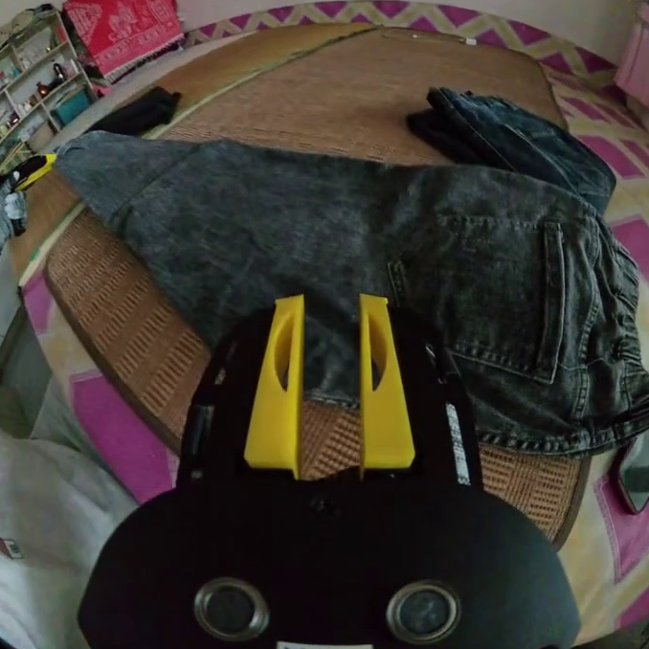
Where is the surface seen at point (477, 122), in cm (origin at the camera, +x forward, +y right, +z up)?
(37.7, 29.2, 38.1)

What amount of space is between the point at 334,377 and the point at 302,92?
2.601 feet

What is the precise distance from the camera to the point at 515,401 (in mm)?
242

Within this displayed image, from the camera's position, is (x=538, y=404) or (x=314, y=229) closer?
(x=538, y=404)

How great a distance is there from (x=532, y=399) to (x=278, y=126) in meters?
0.701

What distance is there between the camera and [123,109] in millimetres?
580

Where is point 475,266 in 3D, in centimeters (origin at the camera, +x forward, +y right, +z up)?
(30.7, 19.1, 7.0)

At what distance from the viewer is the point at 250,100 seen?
0.620m

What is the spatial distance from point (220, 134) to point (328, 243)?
474mm

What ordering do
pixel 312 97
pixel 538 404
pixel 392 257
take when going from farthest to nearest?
pixel 312 97 → pixel 392 257 → pixel 538 404

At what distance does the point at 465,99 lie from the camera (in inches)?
15.00

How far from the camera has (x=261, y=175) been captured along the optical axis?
44.6cm

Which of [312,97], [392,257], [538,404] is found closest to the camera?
[538,404]

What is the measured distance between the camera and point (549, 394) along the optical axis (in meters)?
0.232

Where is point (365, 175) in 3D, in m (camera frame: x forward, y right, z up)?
(0.409, 0.067, 0.247)

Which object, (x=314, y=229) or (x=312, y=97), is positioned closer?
(x=314, y=229)

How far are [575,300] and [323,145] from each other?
1.696 feet

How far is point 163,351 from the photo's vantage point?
341 mm

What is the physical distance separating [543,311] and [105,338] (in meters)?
0.628

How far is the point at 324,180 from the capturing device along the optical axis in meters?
0.421

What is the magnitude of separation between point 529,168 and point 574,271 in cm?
22.5

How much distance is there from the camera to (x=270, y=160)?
459 mm

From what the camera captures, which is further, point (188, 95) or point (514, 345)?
point (188, 95)
